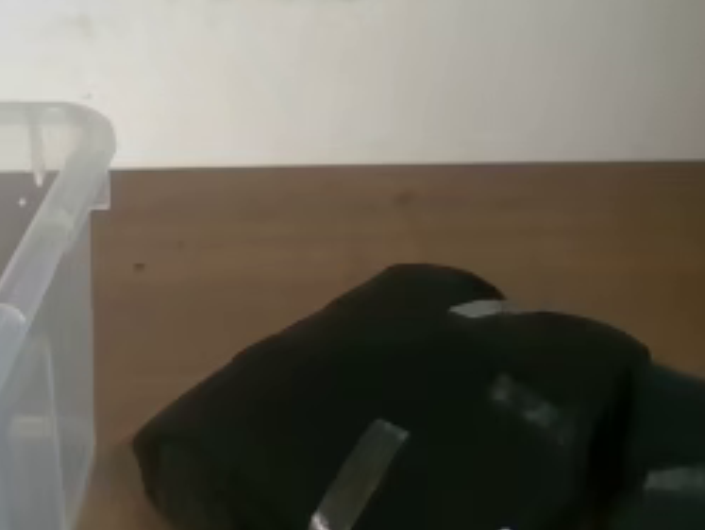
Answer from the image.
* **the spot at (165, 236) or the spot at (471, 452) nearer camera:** spot at (471, 452)
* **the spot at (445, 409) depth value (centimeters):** 32
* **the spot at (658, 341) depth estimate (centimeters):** 46
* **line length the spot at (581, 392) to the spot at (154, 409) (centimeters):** 18
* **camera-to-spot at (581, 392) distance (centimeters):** 35
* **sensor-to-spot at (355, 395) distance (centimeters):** 32
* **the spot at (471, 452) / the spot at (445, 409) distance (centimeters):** 2
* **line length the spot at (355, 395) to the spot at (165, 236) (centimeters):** 25
